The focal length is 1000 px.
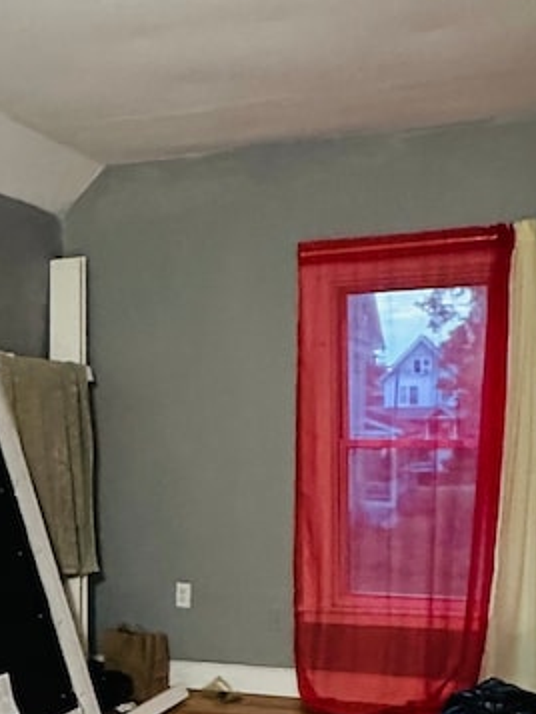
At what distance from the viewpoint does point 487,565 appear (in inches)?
149

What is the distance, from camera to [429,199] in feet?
13.4

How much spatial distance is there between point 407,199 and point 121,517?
1.84m

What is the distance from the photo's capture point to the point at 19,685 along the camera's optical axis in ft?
10.7

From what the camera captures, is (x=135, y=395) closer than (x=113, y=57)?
No

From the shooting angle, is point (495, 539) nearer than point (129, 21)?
No

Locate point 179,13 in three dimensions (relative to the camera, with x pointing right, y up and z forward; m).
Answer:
(-0.25, 0.93, 2.92)

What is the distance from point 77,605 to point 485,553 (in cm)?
177

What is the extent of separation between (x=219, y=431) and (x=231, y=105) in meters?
1.35

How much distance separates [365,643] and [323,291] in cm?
144

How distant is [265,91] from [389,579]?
74.5 inches

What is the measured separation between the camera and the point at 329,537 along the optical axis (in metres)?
4.06

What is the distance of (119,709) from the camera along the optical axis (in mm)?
3861

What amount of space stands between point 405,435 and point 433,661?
90 cm

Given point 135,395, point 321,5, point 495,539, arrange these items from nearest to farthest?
point 321,5, point 495,539, point 135,395

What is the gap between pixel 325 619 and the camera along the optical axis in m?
4.04

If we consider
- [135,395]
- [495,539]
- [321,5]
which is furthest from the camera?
[135,395]

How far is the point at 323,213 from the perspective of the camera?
13.9 feet

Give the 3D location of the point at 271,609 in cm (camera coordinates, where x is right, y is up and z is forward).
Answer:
(1, -109, 421)

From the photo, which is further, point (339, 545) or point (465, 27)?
point (339, 545)

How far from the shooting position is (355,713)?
12.8 feet

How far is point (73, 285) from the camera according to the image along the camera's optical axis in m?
4.51

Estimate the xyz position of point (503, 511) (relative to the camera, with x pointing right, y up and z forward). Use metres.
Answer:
(0.90, -0.59, 3.79)
